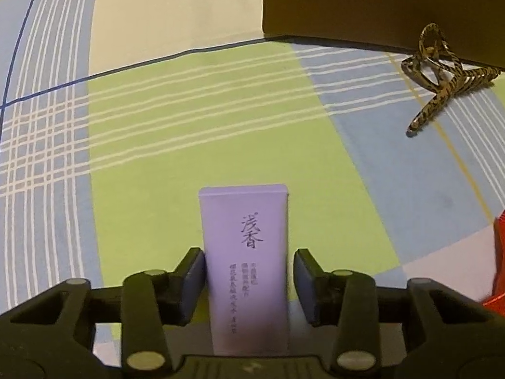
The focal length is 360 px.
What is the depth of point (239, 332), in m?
0.133
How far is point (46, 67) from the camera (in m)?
0.234
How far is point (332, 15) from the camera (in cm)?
22.4
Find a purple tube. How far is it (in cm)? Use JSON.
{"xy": [244, 220], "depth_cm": 13.1}
